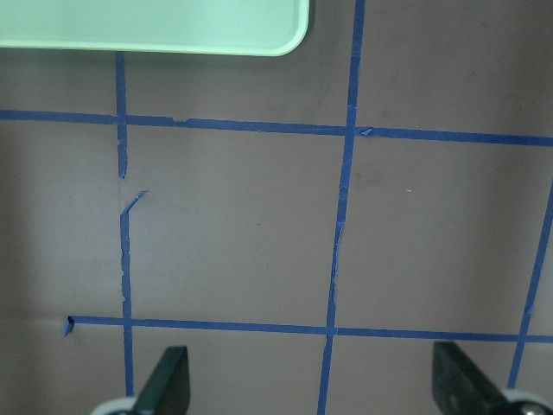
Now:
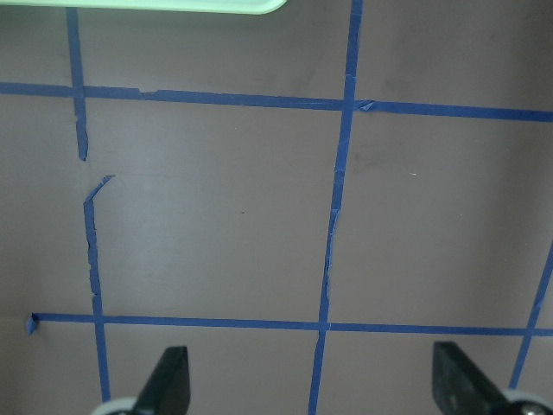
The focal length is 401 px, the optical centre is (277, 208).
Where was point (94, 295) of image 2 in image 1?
[125, 299]
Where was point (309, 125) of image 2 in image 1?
[317, 148]
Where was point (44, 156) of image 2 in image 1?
[89, 175]
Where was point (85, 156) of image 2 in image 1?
[124, 175]
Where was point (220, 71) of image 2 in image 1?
[241, 102]
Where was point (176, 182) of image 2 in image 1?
[201, 198]
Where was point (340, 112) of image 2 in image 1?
[343, 137]
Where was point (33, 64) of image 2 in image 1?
[85, 97]
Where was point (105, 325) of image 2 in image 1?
[133, 328]
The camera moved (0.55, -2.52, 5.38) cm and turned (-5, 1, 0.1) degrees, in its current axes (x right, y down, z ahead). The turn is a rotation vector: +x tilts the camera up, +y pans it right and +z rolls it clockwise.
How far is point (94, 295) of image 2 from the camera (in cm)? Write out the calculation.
Same point in image 1: (125, 299)
Lens distortion: small
Without the rotation = (125, 299) rotated by (5, -1, -0.1) degrees = (120, 264)
Parallax in y = 264 − 295 = -31 px
Pixels from centre = 264 − 208 = 56 px
Depth = (focal length × move down − pixels from centre × move ahead) ÷ parallax = (401 × (-2.52) − 56 × 5.38) ÷ (-31) = (-1010.52 − 301.28) ÷ (-31) = -1311.8 ÷ (-31) = 42.3 cm
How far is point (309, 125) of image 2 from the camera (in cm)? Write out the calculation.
Same point in image 1: (317, 148)
Lens distortion: small
Without the rotation = (317, 148) rotated by (5, -1, -0.1) degrees = (310, 112)
Parallax in y = 112 − 125 = -13 px
Pixels from centre = 112 − 208 = -96 px
Depth = (focal length × move down − pixels from centre × move ahead) ÷ parallax = (401 × (-2.52) − (-96) × 5.38) ÷ (-13) = (-1010.52 − (-516.48)) ÷ (-13) = -494.04 ÷ (-13) = 38.0 cm
